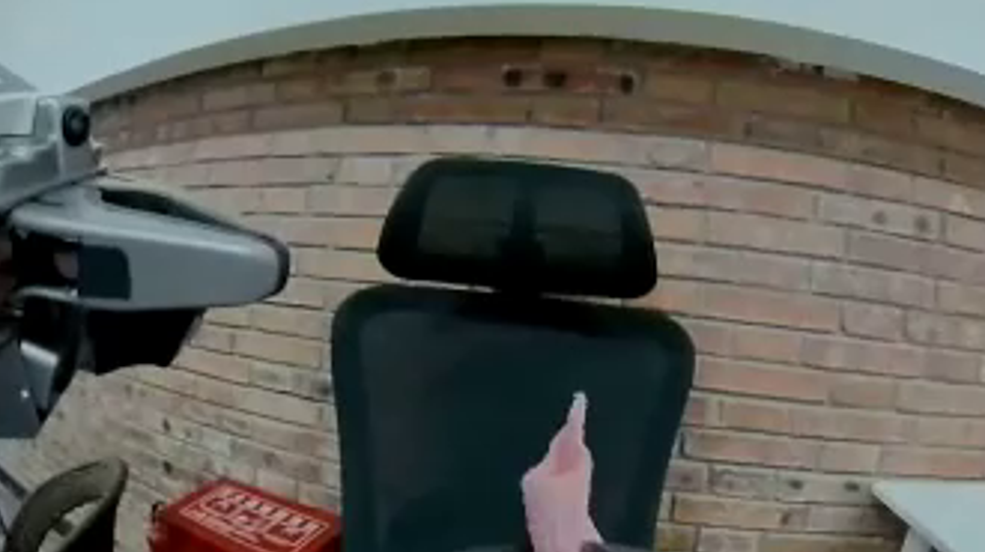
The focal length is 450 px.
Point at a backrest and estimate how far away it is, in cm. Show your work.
Pixel: (452, 386)
Edges: (332, 373), (690, 352)
Apparent size = √((690 − 332)² + (373 − 352)²) = 359 px
True size ≈ 55.1 cm
Depth = focal length × true size / apparent size = 450 × 55.1 / 359 = 69.1 cm
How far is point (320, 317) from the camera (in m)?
0.85
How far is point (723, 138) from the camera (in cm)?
72.1
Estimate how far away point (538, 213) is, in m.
0.59
